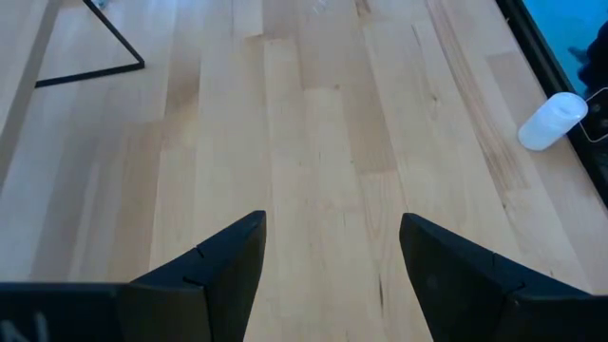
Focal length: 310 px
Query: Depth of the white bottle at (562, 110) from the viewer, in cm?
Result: 28.2 cm.
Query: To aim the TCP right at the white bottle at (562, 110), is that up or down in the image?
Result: Up.
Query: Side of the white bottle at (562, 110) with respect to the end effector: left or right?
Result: Right.
